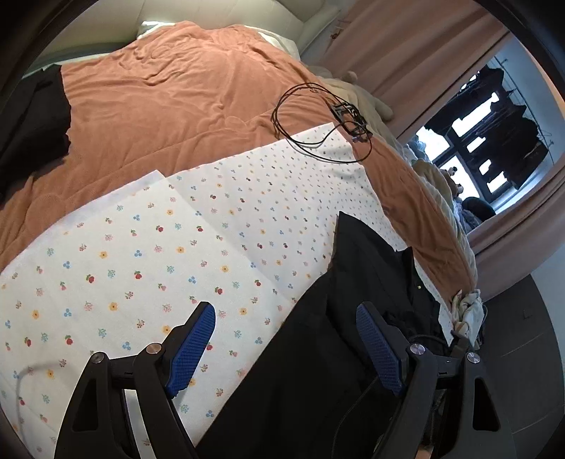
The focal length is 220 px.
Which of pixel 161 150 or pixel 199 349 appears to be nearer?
pixel 199 349

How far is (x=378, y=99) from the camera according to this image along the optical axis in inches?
40.97

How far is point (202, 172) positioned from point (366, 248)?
0.308 metres

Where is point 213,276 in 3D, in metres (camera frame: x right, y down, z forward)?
(-0.065, 0.029, 0.194)

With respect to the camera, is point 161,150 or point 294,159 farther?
point 294,159

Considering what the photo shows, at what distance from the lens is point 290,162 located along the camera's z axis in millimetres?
417

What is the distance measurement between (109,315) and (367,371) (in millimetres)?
295

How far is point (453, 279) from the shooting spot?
0.691 meters

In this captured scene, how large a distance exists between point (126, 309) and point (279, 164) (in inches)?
13.62

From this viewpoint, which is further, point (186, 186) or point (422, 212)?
point (422, 212)

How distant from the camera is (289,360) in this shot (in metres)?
0.177

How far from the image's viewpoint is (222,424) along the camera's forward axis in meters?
0.116

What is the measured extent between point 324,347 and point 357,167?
1.581 ft

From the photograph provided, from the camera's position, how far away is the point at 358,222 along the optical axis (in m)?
0.430

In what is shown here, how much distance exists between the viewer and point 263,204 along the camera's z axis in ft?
0.982

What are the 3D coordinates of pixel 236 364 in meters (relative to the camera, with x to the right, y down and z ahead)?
(-0.040, 0.101, 0.160)

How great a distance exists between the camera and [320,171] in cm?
48.4

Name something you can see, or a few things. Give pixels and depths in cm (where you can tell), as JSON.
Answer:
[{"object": "white flower-print sheet", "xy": [148, 268], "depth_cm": 15.7}, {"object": "dark garment", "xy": [32, 116]}, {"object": "black jacket", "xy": [318, 360], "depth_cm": 19.3}, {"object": "orange blanket", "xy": [170, 106], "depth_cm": 28.7}]
